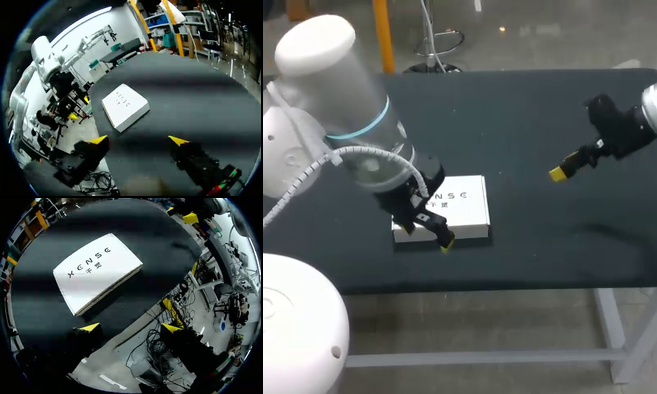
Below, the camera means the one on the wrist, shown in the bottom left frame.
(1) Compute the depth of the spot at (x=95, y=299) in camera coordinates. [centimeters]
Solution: 16.9
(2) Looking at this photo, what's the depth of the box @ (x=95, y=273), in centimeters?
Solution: 17.2
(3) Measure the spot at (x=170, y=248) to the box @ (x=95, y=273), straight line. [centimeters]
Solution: 29.4
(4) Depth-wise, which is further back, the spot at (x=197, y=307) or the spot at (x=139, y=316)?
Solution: spot at (x=197, y=307)
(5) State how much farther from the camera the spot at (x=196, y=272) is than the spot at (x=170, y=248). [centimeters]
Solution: 100.9
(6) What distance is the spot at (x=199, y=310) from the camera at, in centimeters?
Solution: 122.4
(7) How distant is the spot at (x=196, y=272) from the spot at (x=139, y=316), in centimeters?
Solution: 172.0
